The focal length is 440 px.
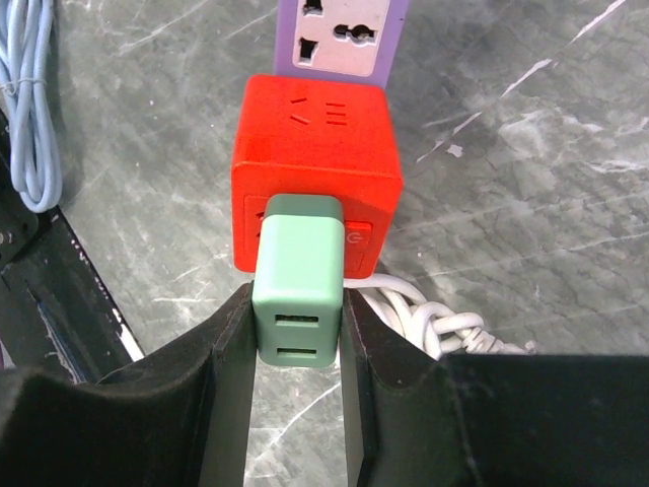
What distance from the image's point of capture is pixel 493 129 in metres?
0.234

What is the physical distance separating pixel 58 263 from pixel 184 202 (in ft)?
0.422

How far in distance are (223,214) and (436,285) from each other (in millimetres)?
144

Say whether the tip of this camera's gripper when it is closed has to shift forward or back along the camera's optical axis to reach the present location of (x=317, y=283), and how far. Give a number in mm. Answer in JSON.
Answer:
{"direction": "back", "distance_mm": 26}

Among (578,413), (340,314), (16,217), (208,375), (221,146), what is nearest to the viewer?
(578,413)

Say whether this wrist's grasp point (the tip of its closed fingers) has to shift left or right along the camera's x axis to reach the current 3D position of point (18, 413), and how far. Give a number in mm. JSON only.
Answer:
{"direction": "left", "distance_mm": 16}

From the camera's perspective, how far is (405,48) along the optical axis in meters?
0.246

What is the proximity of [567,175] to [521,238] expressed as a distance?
39 mm

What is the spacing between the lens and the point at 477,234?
0.787 feet

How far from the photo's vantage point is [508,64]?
0.230 m

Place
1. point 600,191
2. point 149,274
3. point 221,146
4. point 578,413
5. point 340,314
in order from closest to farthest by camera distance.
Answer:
point 578,413, point 340,314, point 600,191, point 221,146, point 149,274

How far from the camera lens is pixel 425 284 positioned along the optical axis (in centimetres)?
25.1

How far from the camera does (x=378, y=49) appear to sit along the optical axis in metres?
0.176

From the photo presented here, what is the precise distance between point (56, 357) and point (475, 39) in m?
0.373

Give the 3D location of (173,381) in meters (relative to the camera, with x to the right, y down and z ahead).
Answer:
(-0.023, 0.021, 0.066)

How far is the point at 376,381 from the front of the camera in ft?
0.232

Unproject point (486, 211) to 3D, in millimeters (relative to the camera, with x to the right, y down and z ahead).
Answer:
(87, -17, 238)

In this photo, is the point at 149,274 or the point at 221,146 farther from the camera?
the point at 149,274

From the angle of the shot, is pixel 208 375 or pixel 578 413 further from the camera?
pixel 208 375

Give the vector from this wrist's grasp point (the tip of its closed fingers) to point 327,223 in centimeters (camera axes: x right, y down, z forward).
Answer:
(0.8, -2.4, -1.1)

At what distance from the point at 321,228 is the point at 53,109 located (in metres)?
0.308

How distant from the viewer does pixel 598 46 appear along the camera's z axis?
216mm

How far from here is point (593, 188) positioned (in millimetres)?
220

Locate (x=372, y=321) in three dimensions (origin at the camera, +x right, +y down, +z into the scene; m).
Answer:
(0.012, 0.019, 0.108)

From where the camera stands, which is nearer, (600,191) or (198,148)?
(600,191)

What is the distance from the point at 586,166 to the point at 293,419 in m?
0.224

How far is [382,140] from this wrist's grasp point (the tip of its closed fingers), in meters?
0.062
